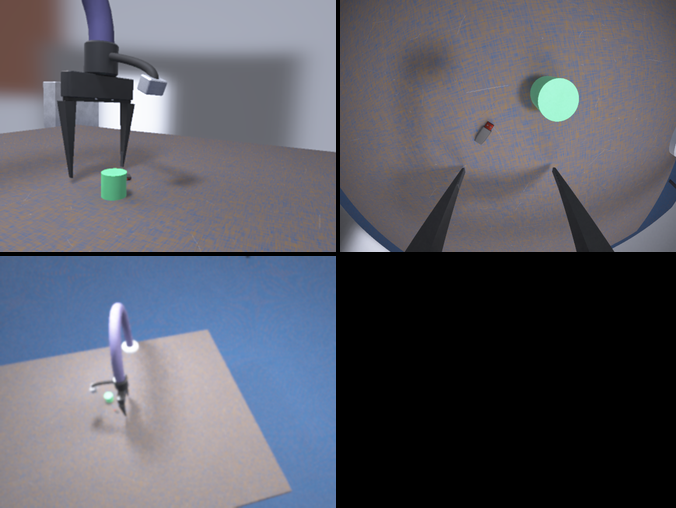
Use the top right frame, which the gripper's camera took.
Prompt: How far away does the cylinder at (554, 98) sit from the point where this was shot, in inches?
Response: It's roughly 4.5 in from the lens.

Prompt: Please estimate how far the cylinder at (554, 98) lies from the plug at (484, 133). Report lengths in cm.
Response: Roughly 8.1 cm.

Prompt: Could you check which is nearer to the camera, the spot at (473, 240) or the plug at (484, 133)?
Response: Closer: the plug at (484, 133)

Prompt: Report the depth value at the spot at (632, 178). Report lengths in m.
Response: That's 0.208 m.

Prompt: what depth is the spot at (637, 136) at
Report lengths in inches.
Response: The spot at (637, 136) sits about 6.8 in away.

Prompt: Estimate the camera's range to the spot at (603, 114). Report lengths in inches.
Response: It's roughly 6.2 in from the lens.

